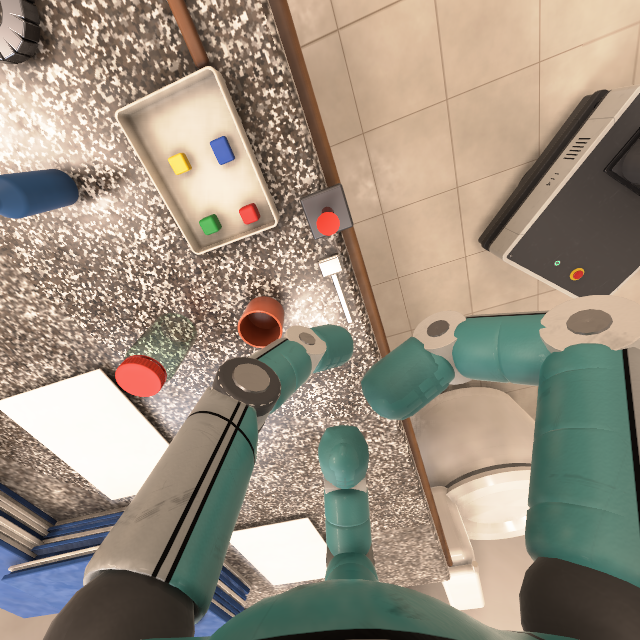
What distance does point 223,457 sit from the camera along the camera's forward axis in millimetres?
61

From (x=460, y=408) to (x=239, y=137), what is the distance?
1.610m

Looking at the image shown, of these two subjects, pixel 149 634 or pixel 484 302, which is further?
pixel 484 302

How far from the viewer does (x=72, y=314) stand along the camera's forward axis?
1.707ft

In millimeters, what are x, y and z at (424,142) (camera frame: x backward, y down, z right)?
(-1133, -654, 385)

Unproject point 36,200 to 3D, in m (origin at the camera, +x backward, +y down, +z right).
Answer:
(-0.357, -0.139, -0.329)

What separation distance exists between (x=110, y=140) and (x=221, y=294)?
24.1 centimetres

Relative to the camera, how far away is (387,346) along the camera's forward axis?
1.979ft

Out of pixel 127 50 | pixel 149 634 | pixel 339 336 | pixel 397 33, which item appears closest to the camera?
pixel 149 634

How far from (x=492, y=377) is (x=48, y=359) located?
2.419 ft

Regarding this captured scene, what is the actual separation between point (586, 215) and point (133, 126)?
50.80 inches

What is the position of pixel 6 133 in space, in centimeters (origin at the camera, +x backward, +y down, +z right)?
(-38.7, -23.5, -39.5)

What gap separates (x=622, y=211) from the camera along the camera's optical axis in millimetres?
1013

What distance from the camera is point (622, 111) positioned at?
87.5cm

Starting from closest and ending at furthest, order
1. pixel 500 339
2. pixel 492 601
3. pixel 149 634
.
pixel 149 634 → pixel 500 339 → pixel 492 601

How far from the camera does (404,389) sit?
0.281 ft

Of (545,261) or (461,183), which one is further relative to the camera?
(461,183)

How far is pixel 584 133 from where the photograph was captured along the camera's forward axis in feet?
3.153

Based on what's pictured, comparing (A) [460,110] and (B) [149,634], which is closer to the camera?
(B) [149,634]

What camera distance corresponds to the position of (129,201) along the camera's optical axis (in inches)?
16.83

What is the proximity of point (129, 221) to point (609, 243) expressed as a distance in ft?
4.688

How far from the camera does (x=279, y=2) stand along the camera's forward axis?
35.4cm

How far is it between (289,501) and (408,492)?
307 millimetres
